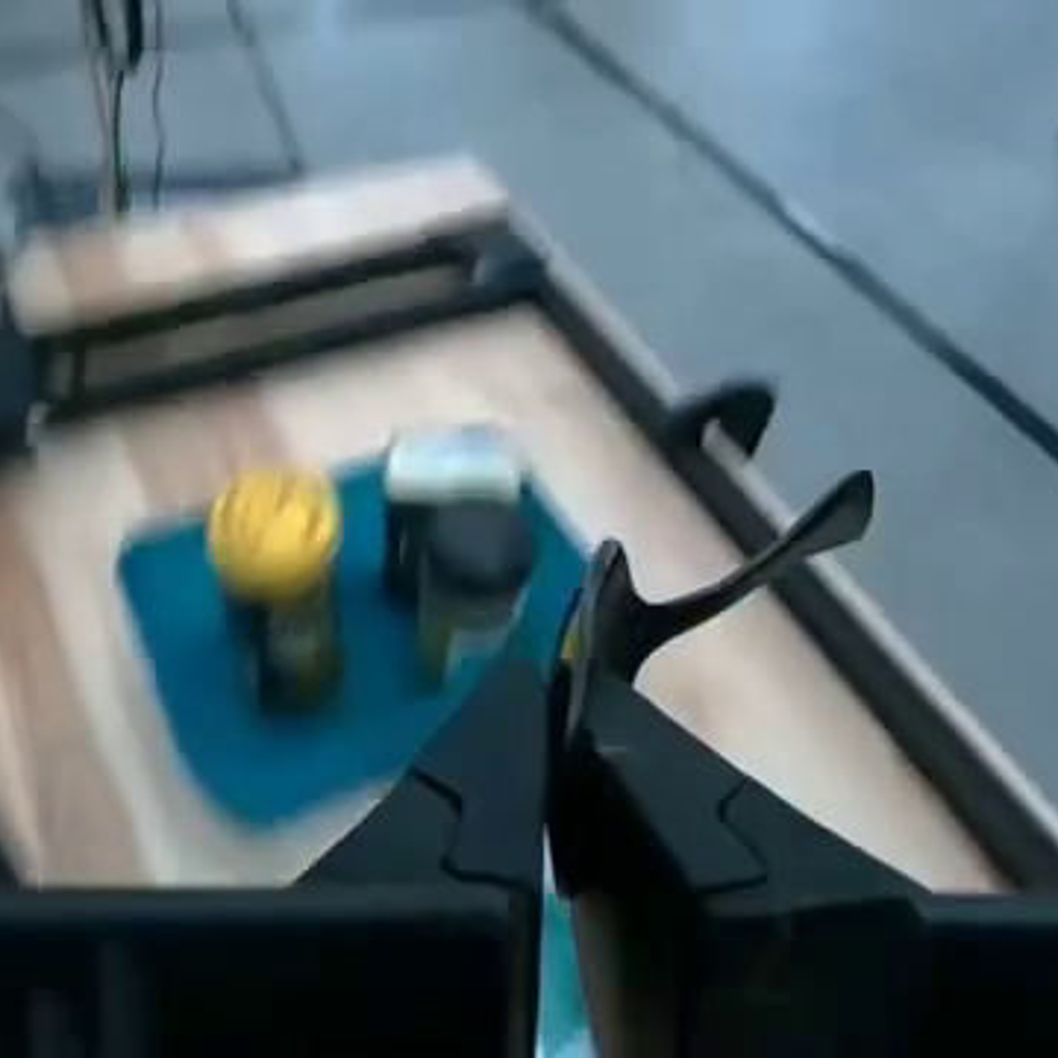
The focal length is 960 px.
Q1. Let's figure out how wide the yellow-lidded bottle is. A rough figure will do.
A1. 40 mm.

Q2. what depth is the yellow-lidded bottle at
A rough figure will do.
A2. 353 mm.

